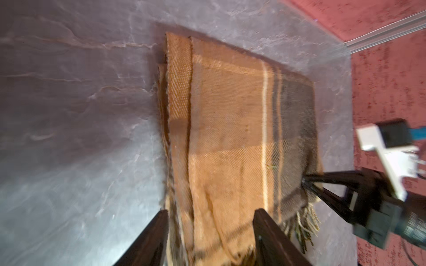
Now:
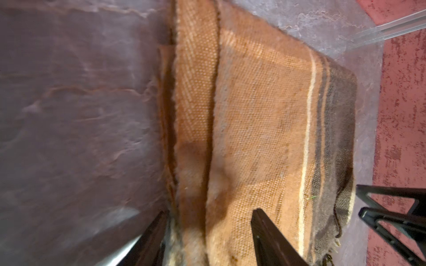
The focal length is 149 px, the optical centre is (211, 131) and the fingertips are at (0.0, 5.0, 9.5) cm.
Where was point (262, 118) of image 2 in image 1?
[225, 107]
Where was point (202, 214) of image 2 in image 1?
[186, 163]
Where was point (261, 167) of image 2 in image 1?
[227, 139]
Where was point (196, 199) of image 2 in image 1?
[182, 153]
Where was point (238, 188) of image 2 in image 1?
[211, 152]
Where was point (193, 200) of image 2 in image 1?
[180, 153]
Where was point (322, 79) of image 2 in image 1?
[274, 82]
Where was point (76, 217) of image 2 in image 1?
[110, 160]
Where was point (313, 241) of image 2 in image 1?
[279, 203]
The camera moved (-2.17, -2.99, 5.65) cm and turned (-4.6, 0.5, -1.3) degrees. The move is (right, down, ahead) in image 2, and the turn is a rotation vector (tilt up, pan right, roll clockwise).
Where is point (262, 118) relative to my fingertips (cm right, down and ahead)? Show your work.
Same point in image 1: (225, 107)
Lens distortion: small
Corrected for the turn = (225, 107) rotated by (4.6, -0.5, 1.3) degrees = (225, 95)
Shift in x = 225 - 262 = -37 px
Pixels from centre = 225 - 211 = 14 px
Depth = (focal length × move right - pixels from centre × move ahead) / shift = (149 × (-2.17) - 14 × 5.65) / (-37) = (-323.33 - 79.1) / (-37) = -402.43 / (-37) = 10.9 cm
Right of the camera = (x - centre x) × depth / focal length = (262 - 211) × 10.9 / 149 = 3.7 cm
Down from the camera = (y - centre y) × depth / focal length = (118 - 131) × 10.9 / 149 = -1.0 cm
Offset = (right, down, depth) - fingertips = (3.7, -1.0, 10.9) - (0.0, 5.0, 9.5) = (3.7, -6.0, 1.4) cm
Is that point where the fingertips would close? no
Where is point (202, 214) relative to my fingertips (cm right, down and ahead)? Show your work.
Same point in image 1: (186, 163)
Lens distortion: small
Corrected for the turn = (186, 163) rotated by (4.6, -0.5, 1.3) degrees = (184, 150)
Shift in y = 150 - 214 = -64 px
Pixels from centre = 150 - 131 = 19 px
Depth = (focal length × move down - pixels from centre × move ahead) / shift = (149 × (-2.99) - 19 × 5.65) / (-64) = (-445.51 - 107.35) / (-64) = -552.86 / (-64) = 8.6 cm
Right of the camera ≈ -0.5 cm
Down from the camera ≈ 4.5 cm
Offset = (right, down, depth) - fingertips = (-0.5, 4.5, 8.6) - (0.0, 5.0, 9.5) = (-0.5, -0.5, -0.9) cm
Is that point where the fingertips would close? yes
